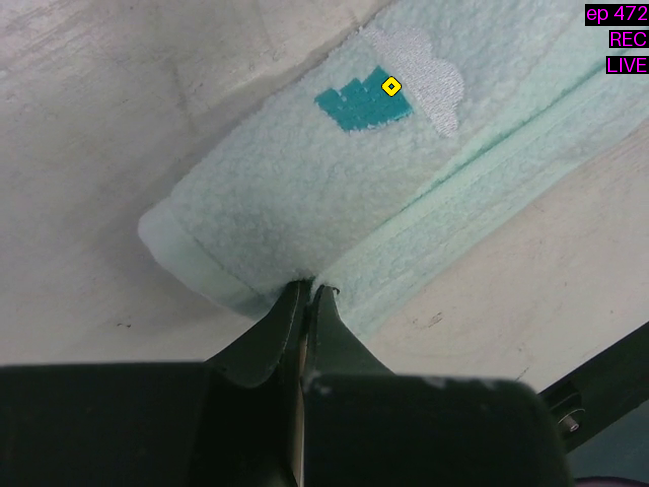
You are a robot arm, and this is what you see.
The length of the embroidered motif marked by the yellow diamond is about 1 in.
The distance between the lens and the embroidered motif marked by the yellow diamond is 5 in.
